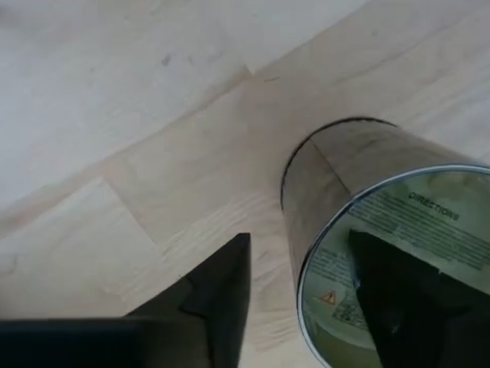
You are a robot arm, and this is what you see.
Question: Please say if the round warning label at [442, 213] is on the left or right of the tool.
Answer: right

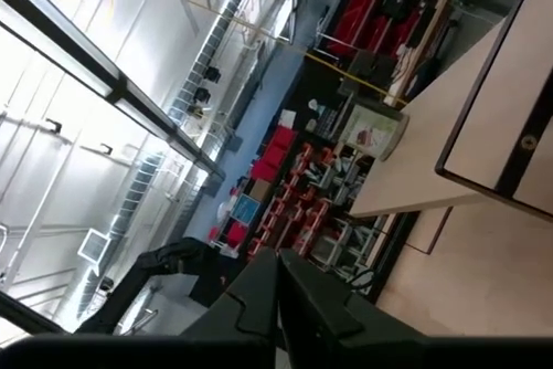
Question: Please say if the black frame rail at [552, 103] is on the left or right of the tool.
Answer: right

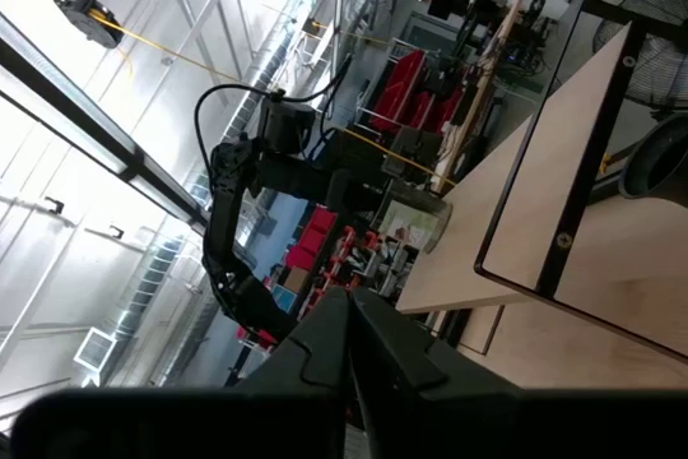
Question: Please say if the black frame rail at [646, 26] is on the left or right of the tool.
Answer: right

